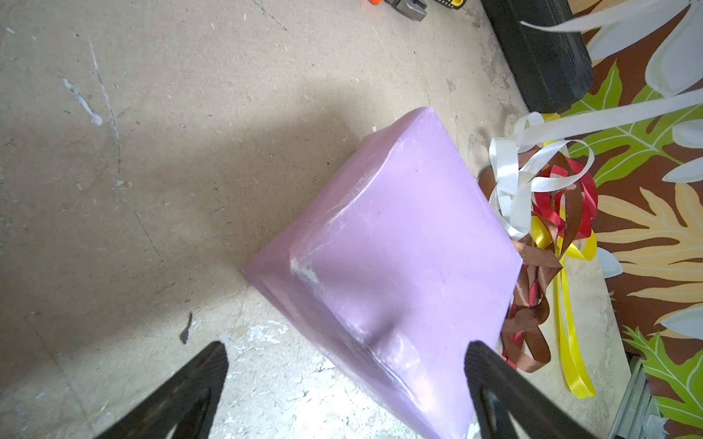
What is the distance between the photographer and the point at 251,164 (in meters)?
0.17

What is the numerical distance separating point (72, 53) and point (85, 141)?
0.05m

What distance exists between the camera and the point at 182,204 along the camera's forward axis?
0.15m

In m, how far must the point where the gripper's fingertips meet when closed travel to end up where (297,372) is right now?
0.09

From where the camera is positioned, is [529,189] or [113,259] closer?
[113,259]

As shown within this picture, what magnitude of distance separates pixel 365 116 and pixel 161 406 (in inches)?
8.79

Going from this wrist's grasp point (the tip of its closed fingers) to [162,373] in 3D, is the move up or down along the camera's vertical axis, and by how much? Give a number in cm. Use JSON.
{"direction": "down", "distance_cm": 2.6}

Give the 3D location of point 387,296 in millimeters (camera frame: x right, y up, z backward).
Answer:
(18, -34, -114)

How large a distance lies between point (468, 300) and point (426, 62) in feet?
0.88

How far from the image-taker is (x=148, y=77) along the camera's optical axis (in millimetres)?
147

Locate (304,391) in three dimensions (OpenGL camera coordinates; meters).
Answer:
(-0.030, -0.108, -0.163)

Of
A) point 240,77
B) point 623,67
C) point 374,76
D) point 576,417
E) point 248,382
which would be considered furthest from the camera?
point 623,67

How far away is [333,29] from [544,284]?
38.2cm

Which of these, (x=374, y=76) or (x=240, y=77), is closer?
(x=240, y=77)

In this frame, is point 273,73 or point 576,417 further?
point 576,417

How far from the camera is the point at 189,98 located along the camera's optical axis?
157 millimetres

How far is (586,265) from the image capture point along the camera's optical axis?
440 millimetres

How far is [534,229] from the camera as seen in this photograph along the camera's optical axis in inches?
12.95

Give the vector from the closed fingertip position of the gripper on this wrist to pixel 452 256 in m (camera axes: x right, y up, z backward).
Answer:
(0.058, 0.030, -0.045)

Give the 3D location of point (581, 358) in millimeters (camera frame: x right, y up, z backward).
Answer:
(330, -189, -349)

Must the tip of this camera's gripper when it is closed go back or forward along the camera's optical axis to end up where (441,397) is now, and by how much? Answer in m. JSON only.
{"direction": "forward", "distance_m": 0.025}

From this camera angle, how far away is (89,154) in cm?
12.8

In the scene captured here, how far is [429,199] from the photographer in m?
0.14

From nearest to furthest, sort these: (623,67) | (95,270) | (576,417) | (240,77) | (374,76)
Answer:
(95,270), (240,77), (374,76), (576,417), (623,67)

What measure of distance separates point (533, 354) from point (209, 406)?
34.7cm

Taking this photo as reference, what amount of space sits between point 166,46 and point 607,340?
0.71 metres

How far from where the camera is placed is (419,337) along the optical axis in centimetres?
11.9
